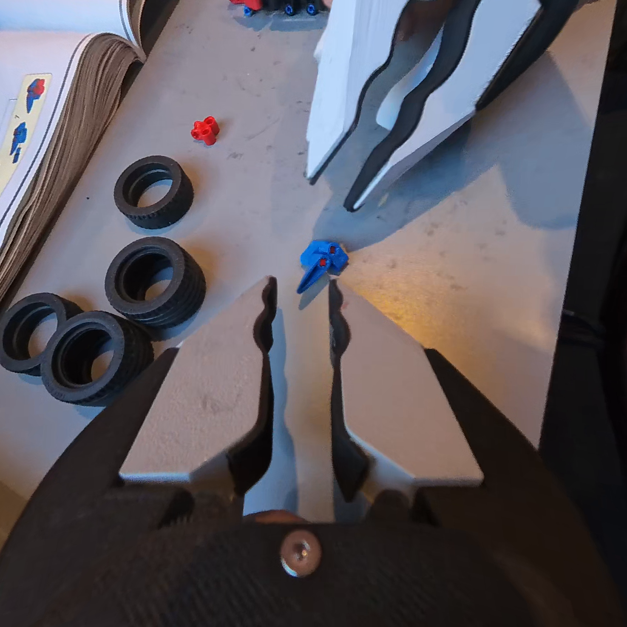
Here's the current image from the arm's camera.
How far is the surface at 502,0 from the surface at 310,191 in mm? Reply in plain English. They're about 107 mm apart.
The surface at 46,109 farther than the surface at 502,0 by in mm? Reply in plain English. 75 mm, approximately.
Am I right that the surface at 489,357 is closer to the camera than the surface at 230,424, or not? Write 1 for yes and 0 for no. 0
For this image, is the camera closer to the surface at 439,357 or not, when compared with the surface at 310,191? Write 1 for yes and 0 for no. 1
